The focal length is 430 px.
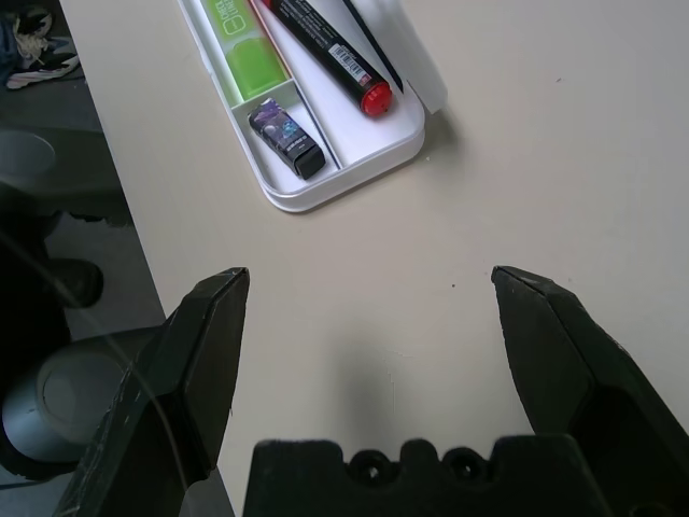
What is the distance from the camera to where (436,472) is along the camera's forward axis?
5.8 cm

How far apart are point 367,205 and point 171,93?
133 millimetres

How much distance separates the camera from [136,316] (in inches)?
41.40

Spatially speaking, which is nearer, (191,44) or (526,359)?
(526,359)

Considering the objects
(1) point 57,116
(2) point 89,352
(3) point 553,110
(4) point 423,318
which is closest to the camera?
(4) point 423,318

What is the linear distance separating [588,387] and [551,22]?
0.731 ft

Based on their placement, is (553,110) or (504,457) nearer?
(504,457)

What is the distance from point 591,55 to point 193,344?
24.1 centimetres

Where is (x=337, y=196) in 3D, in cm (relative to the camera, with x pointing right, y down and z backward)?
(0.0, -3.1, -21.1)

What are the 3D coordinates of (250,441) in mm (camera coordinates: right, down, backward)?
(-37, 78, -180)

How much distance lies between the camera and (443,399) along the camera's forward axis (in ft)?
0.577

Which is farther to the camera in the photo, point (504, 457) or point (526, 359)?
point (526, 359)

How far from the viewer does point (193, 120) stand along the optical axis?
9.18 inches

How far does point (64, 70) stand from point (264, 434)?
4.877ft

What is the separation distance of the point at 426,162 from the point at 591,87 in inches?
3.61

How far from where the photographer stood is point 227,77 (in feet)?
0.772

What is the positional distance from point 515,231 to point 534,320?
4.12 inches

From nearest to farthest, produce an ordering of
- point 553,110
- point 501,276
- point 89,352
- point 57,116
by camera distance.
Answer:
point 501,276 → point 553,110 → point 89,352 → point 57,116

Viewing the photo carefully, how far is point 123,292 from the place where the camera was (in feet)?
3.532

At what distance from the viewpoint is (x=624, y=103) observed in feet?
0.676

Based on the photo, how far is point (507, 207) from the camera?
0.198 metres

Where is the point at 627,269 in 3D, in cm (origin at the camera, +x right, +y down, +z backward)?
(12.6, 0.5, -18.3)

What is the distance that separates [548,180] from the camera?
0.200 meters
